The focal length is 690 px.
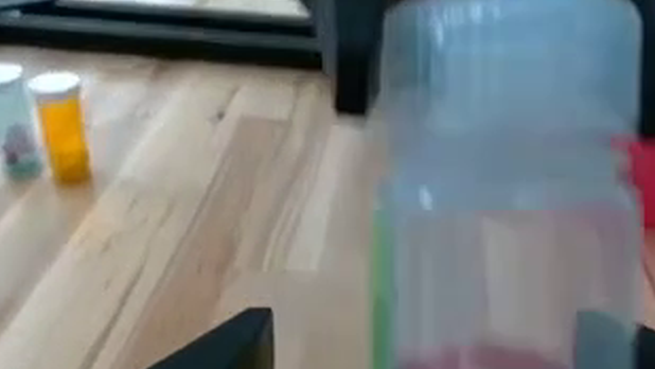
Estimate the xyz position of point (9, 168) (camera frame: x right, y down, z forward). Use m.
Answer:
(-0.196, -0.009, 0.441)

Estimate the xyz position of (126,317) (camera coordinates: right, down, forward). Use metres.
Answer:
(-0.096, 0.064, 0.334)

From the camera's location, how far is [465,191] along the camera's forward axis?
0.256ft

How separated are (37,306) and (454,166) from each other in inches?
12.13

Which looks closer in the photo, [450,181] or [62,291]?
[450,181]

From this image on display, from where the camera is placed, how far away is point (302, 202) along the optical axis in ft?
1.38

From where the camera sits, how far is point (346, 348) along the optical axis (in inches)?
12.51

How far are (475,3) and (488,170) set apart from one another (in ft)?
0.06

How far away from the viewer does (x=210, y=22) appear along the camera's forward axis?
63.5 centimetres

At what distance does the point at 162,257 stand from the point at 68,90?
4.65 inches

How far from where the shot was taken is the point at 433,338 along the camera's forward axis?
0.261ft

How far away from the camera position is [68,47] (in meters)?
0.61

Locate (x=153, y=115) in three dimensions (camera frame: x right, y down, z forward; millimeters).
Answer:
(-125, -49, 511)

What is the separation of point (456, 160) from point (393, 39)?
0.68 inches

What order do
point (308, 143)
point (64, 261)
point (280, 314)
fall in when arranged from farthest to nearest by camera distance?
point (308, 143) > point (64, 261) > point (280, 314)

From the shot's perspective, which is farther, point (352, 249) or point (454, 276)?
point (352, 249)

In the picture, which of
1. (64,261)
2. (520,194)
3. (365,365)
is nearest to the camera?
(520,194)

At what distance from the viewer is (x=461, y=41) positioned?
8.0 cm

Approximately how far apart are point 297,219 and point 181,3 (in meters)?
0.35

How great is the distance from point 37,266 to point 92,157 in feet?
0.37

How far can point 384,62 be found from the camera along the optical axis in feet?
0.28

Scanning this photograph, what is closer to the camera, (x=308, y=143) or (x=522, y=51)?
(x=522, y=51)

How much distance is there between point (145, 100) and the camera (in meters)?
0.54
